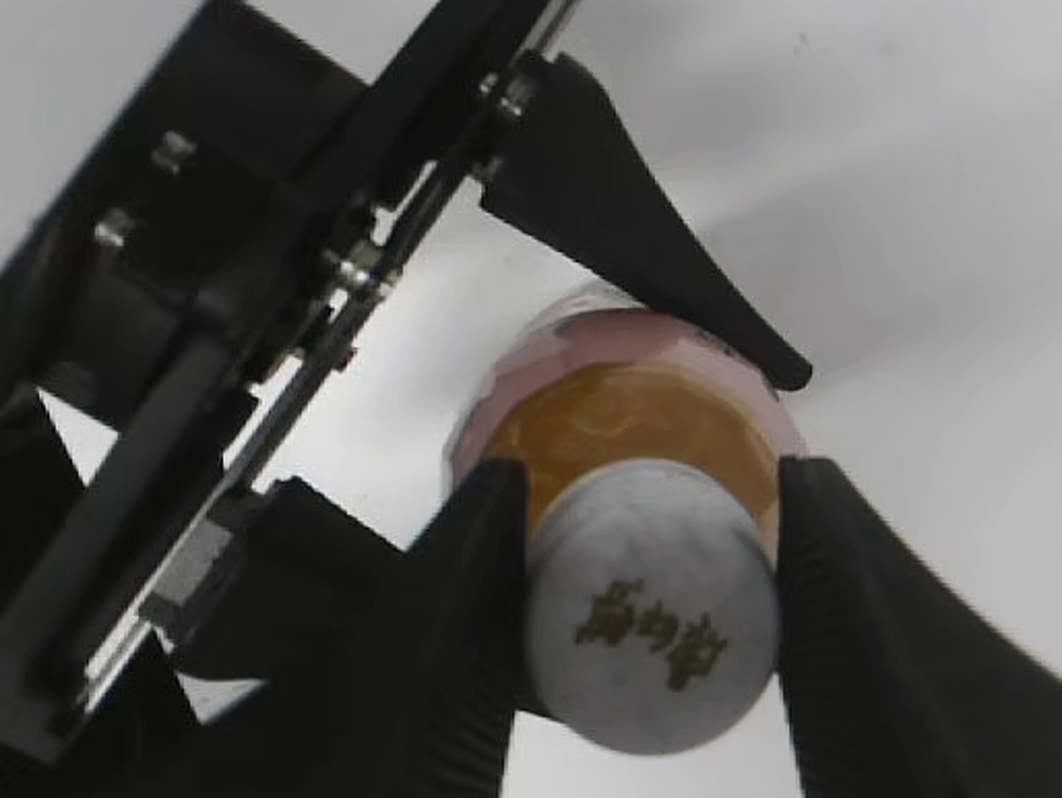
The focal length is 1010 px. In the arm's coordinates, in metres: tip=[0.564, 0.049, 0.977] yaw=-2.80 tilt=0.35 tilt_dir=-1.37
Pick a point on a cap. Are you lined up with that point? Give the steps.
Cap: at (656, 604)
Spot straight below the gripper: (656, 536)
Gap right in the picture: about -0.001 m
Gap up in the picture: about -0.004 m
Picture right, in the arm's axes = (cos(yaw), sin(yaw)) = (cos(-2.80), sin(-2.80)) = (-0.942, -0.335)
Picture up, in the arm's axes = (-sin(yaw), cos(yaw)) = (0.335, -0.942)
Move = gap right * picture right + gap up * picture up = -0.001 * (-0.942, -0.335) + (-0.004) * (0.335, -0.942) = (0.000, 0.004) m
Target = tip + move = (0.564, 0.049) + (0.000, 0.004) = (0.564, 0.053) m
Distance to move = sqrt(0.000^2 + 0.004^2) = 0.004 m
Lined up (within 0.02 m)? 0.004 < 0.02, so yes
